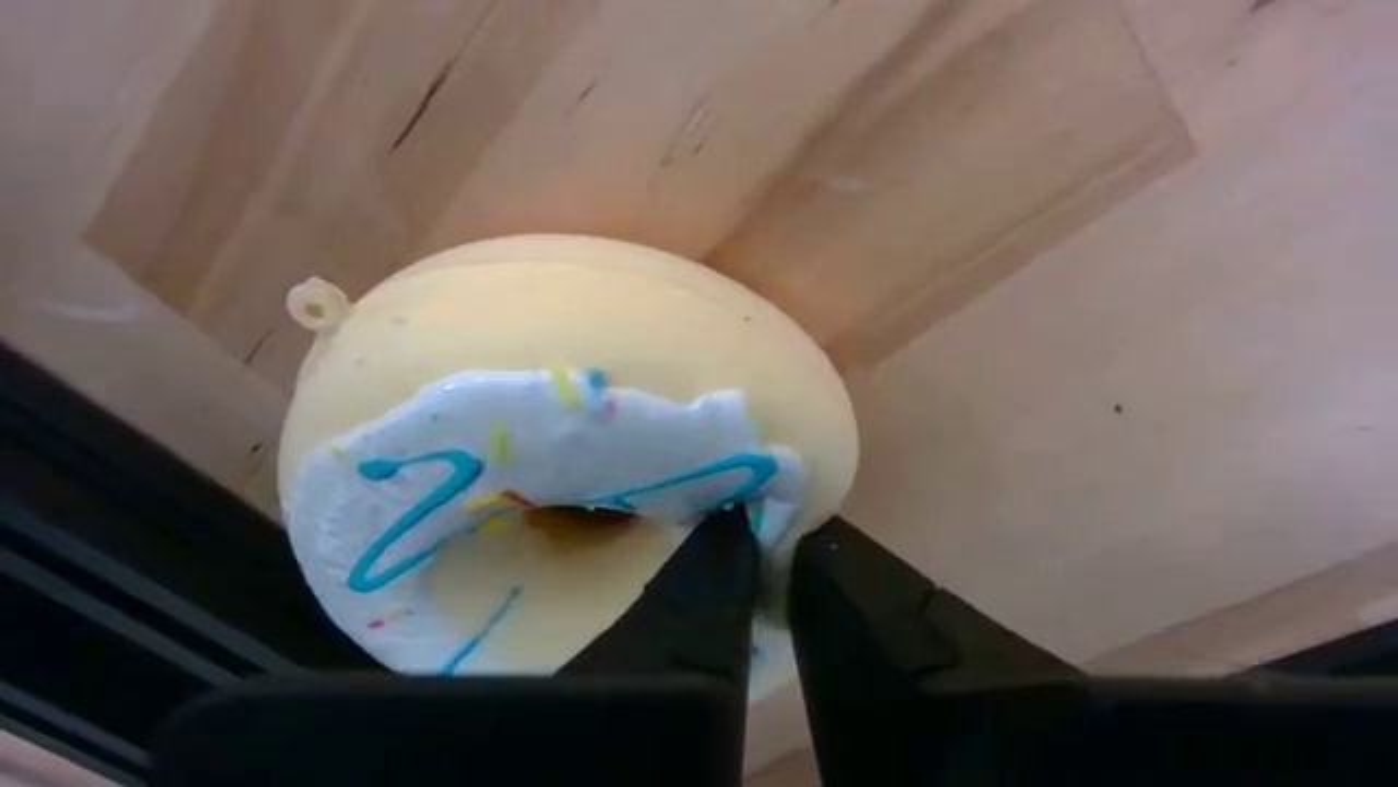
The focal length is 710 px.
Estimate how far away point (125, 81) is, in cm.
8.6
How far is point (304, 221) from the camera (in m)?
0.095
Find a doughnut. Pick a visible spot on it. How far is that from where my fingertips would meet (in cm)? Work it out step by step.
Where the fingertips would meet: pixel (770, 524), depth ≈ 11.0 cm
Doughnut: pixel (560, 394), depth ≈ 7.5 cm
Ahead = object depth − fingertip depth = 7.5 − 11.0 = -3.5 cm
Right of the fingertips ≈ -2.5 cm
Down from the fingertips ≈ -2.0 cm
Distance = √(ahead² + right² + down²) = √((-3.5)² + (-2.5)² + (-2.0)²) = 4.7 cm
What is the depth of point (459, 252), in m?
0.089
